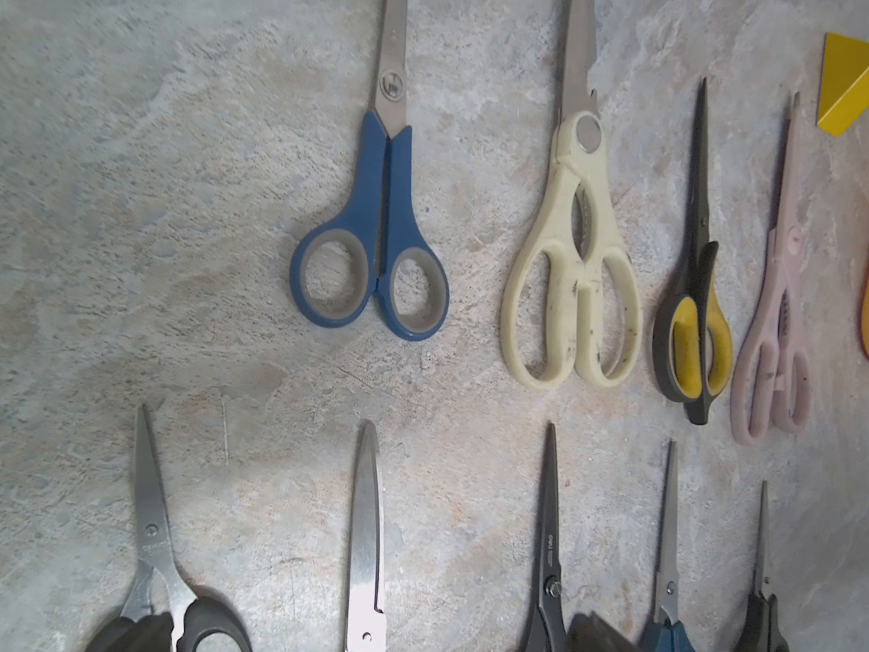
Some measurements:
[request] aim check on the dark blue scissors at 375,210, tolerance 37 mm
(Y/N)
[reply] N
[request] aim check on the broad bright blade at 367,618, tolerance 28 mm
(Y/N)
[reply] N
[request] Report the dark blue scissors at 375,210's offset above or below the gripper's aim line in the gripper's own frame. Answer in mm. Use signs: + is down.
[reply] -72
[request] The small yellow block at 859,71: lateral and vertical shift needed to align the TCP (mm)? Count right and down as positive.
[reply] 312, -137
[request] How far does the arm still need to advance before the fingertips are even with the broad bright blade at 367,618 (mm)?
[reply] 54
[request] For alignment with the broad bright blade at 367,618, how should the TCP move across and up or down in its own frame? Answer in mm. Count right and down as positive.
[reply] -3, 69
